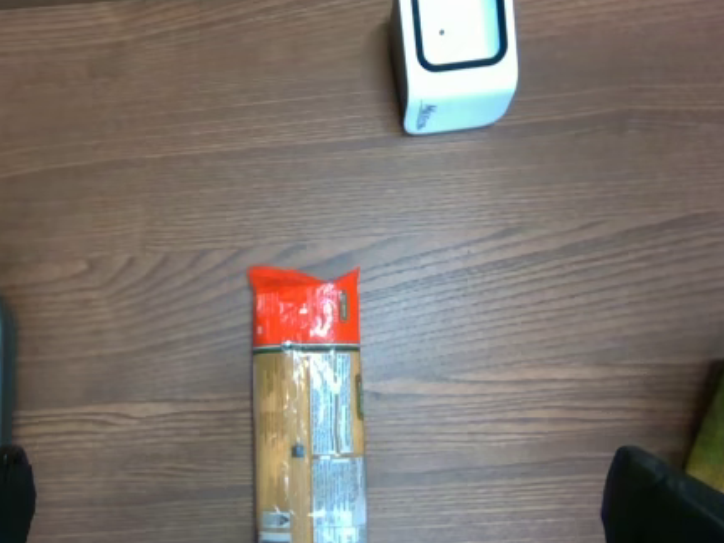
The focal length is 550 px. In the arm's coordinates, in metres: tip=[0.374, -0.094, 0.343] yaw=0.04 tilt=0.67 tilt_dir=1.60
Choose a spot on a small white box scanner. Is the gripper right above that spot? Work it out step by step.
Small white box scanner: at (453, 15)
Going straight down, the gripper lands at: (304, 422)
Offset right in the image ≈ 0.112 m
Offset up in the image ≈ 0.312 m
Image right, in the arm's axes = (cos(yaw), sin(yaw)) = (cos(0.04), sin(0.04)) = (0.999, 0.040)
Image up, in the arm's axes = (-sin(yaw), cos(yaw)) = (-0.040, 0.999)
Move = offset right * image right + offset up * image up = 0.112 * (0.999, 0.040) + 0.312 * (-0.040, 0.999) = (0.099, 0.316) m
Target = tip + move = (0.374, -0.094) + (0.099, 0.316) = (0.473, 0.222) m
Distance to move = sqrt(0.099^2 + 0.316^2) = 0.331 m
Lined up (within 0.02 m)? 0.331 >= 0.02, so no
